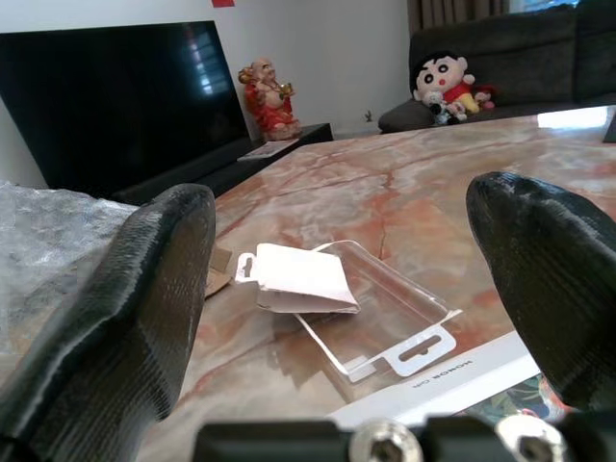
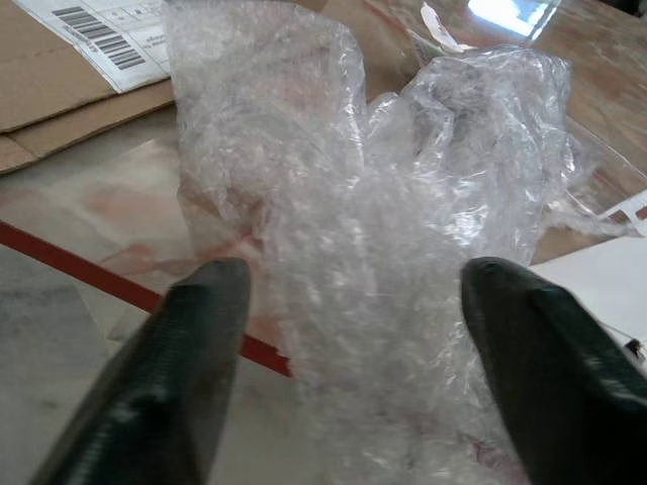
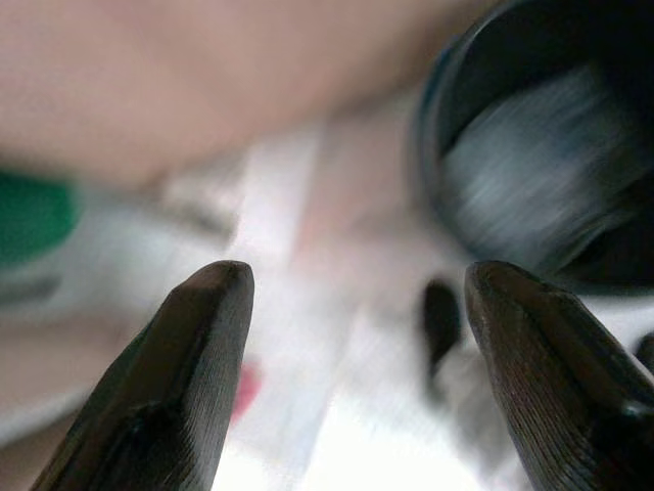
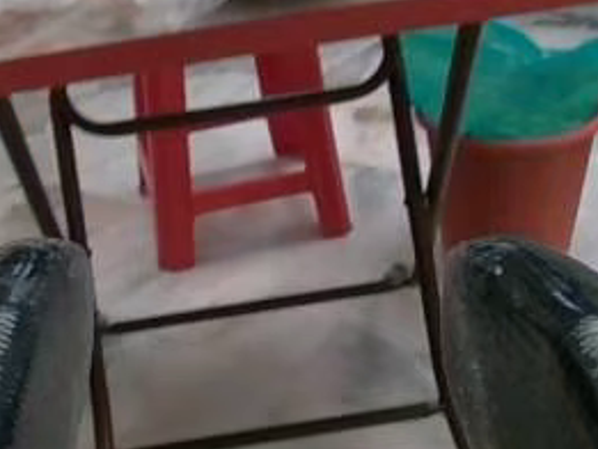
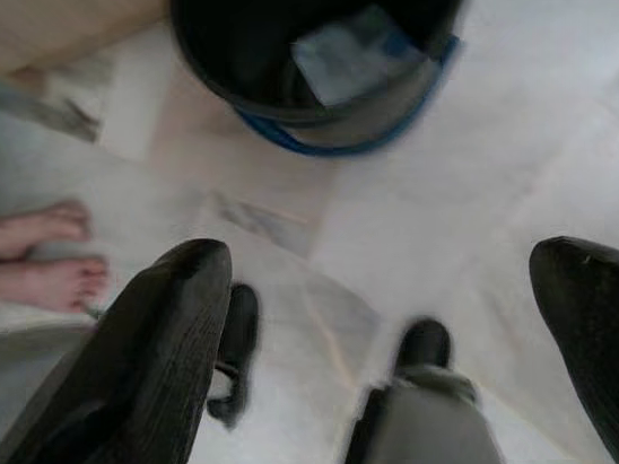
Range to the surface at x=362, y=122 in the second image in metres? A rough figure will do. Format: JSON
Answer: {"value_m": 0.12}
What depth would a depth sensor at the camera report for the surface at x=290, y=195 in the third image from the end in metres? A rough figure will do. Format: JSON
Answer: {"value_m": 0.67}
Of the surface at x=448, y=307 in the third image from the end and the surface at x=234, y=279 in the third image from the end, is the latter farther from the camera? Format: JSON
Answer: {"value": false}
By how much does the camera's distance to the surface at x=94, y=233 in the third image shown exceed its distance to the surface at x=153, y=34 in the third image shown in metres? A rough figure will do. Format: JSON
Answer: {"value_m": 0.51}
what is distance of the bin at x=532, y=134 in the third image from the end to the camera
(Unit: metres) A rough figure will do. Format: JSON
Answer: {"value_m": 0.55}
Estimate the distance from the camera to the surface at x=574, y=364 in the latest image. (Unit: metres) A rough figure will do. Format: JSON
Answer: {"value_m": 0.09}
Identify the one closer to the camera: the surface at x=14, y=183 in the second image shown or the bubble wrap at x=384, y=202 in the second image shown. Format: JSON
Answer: {"value": "bubble wrap at x=384, y=202 in the second image shown"}
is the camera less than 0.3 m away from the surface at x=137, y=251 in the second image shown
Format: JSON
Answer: {"value": true}
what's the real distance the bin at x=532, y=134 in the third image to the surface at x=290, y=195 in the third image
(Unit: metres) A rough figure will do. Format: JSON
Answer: {"value_m": 0.36}
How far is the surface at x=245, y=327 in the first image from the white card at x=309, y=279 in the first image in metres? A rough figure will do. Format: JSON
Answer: {"value_m": 0.07}
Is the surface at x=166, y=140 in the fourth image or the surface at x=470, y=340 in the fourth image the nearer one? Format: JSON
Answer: {"value": "surface at x=470, y=340 in the fourth image"}
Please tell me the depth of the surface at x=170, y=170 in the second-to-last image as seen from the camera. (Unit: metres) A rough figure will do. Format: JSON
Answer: {"value_m": 1.44}
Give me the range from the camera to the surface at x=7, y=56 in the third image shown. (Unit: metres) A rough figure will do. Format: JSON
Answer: {"value_m": 0.29}
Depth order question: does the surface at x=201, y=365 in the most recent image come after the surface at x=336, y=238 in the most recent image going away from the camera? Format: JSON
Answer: {"value": false}
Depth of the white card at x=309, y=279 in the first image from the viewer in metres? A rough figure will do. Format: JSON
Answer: {"value_m": 0.32}
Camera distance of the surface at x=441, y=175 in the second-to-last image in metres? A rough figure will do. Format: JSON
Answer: {"value_m": 0.95}
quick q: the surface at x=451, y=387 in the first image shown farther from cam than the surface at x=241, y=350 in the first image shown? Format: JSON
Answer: {"value": false}
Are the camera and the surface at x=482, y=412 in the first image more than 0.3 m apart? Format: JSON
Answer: {"value": false}
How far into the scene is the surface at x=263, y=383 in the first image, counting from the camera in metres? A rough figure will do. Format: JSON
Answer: {"value_m": 0.27}
